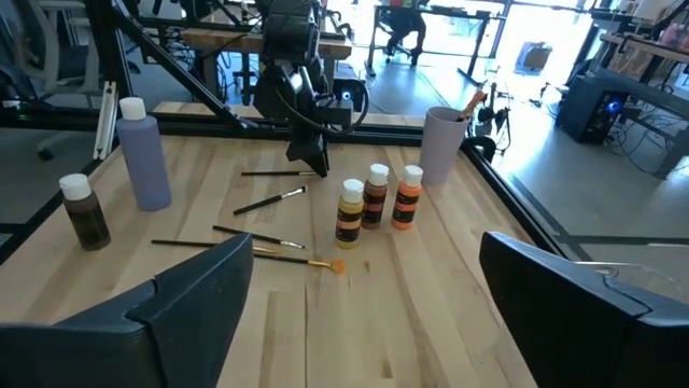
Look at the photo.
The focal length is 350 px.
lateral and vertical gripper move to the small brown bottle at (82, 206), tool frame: left 32.2 cm; down 10.7 cm
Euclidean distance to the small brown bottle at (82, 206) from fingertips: 44.3 cm
